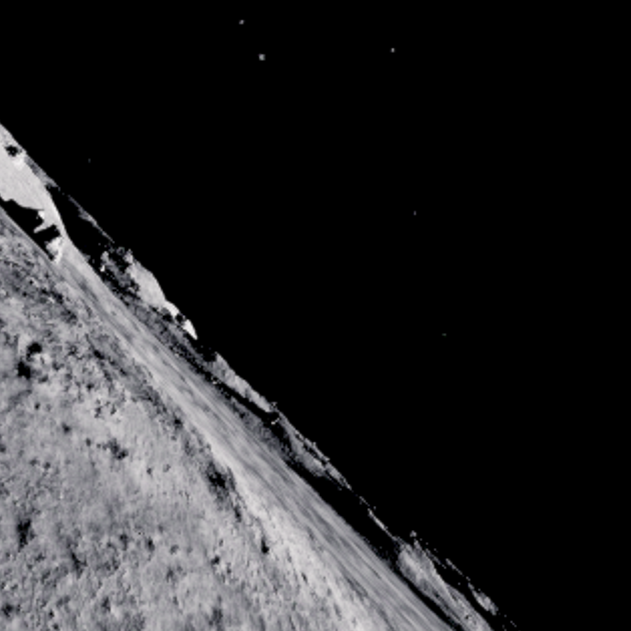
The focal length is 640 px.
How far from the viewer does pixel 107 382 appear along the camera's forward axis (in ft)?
65.8

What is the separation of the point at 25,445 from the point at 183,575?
4.57 metres

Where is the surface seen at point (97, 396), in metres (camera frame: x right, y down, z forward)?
(-6.34, 2.40, 17.76)

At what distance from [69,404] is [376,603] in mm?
31770

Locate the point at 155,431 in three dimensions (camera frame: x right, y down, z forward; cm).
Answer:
(-540, 392, 2065)

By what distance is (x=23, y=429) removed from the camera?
11810 millimetres

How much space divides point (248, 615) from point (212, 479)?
8.69m

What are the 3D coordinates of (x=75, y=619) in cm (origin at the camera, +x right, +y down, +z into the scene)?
(-351, 444, 861)

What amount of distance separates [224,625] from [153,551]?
2266 mm

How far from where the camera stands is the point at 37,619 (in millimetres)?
7904

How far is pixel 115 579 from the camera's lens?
34.5 ft

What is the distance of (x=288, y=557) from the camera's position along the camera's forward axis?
81.5 feet

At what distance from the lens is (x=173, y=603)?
38.8 feet

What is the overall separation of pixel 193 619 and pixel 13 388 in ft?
19.9

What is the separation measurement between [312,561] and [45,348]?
18.6 metres

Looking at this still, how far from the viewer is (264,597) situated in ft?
55.7

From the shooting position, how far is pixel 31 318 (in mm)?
18321

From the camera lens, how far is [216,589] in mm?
14304
